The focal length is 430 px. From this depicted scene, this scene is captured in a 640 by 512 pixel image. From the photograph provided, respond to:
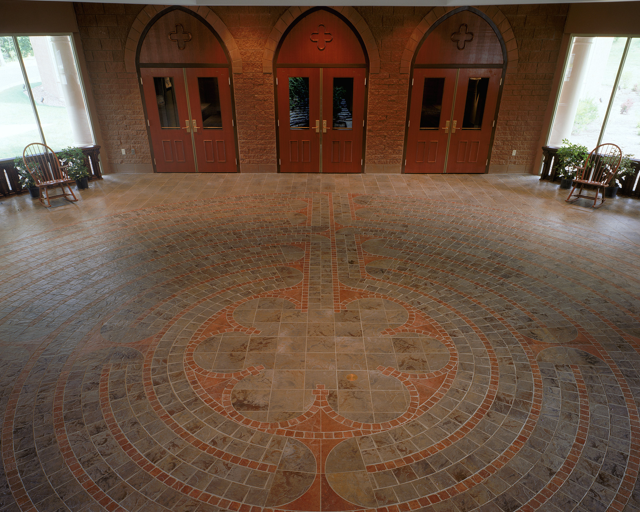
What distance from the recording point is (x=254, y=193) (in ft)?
26.6

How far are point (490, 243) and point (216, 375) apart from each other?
4.35 meters

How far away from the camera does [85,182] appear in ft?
27.4

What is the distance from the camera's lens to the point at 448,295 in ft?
16.1

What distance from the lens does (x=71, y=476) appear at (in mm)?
2799

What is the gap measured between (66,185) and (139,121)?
79.2 inches

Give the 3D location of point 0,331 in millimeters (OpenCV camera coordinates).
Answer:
(-3159, 744, 4232)

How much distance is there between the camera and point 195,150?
30.1 ft

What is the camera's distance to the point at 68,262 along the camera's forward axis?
5.57 metres

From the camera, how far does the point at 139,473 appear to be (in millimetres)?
2819

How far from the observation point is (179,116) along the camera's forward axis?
896cm

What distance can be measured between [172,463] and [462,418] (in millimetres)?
2120

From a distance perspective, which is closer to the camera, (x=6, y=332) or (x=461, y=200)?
(x=6, y=332)

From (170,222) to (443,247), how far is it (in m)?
4.23

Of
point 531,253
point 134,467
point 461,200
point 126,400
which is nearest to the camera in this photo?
point 134,467

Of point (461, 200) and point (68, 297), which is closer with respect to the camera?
point (68, 297)

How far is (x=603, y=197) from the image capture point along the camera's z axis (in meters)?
7.86

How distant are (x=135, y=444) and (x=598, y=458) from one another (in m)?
3.21

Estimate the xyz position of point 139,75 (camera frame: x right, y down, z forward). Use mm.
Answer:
(-3624, -3632, 8620)

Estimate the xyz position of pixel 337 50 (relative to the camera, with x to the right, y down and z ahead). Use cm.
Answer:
(35, -405, 846)

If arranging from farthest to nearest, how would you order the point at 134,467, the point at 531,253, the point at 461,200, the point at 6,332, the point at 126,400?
the point at 461,200 > the point at 531,253 > the point at 6,332 > the point at 126,400 > the point at 134,467

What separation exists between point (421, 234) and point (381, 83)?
3851mm

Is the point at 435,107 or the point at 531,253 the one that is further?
the point at 435,107
